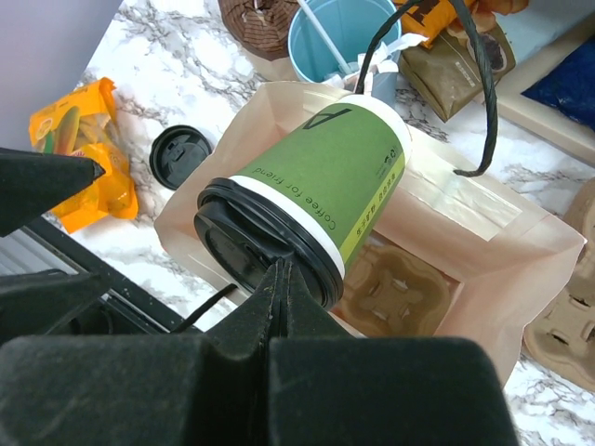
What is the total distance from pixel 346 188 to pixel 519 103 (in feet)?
1.165

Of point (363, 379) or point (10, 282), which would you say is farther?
point (10, 282)

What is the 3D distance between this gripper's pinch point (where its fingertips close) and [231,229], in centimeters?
3.1

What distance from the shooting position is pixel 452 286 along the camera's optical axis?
387mm

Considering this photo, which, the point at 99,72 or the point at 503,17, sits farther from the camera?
the point at 99,72

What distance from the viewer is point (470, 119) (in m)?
0.451

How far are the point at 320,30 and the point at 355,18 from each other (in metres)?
0.053

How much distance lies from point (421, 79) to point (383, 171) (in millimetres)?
279

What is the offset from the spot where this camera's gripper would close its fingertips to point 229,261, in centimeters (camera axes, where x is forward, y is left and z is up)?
(4.2, 3.1, 0.1)

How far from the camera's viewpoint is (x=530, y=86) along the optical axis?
16.27 inches

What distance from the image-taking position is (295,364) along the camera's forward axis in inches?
1.29

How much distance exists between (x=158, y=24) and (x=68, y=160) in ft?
1.502

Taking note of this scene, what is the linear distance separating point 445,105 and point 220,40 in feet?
1.110

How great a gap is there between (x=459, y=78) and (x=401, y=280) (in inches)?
9.12

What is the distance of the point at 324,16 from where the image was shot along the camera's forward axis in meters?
0.368

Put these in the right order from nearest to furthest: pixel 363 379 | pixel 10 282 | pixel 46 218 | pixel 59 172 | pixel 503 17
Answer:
pixel 363 379 → pixel 10 282 → pixel 59 172 → pixel 503 17 → pixel 46 218

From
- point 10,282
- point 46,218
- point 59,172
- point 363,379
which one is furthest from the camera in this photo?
point 46,218

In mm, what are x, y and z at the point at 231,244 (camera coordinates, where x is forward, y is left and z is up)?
(171, 32, -9)

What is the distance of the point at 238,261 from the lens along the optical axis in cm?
18.1

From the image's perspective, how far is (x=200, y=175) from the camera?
0.225 meters

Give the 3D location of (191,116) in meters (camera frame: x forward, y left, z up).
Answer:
(0.534, 0.160, 0.159)

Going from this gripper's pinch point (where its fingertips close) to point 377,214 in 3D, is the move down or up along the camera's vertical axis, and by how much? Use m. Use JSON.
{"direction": "up", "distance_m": 0.025}

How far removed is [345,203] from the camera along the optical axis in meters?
0.171

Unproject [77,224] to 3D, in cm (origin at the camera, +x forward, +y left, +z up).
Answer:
(51.7, 31.8, 0.1)

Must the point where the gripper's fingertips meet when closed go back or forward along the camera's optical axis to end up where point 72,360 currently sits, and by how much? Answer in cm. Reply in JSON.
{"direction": "back", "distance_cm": 11.6}

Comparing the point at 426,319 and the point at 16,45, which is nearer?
the point at 426,319

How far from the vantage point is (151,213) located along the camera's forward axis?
0.533 metres
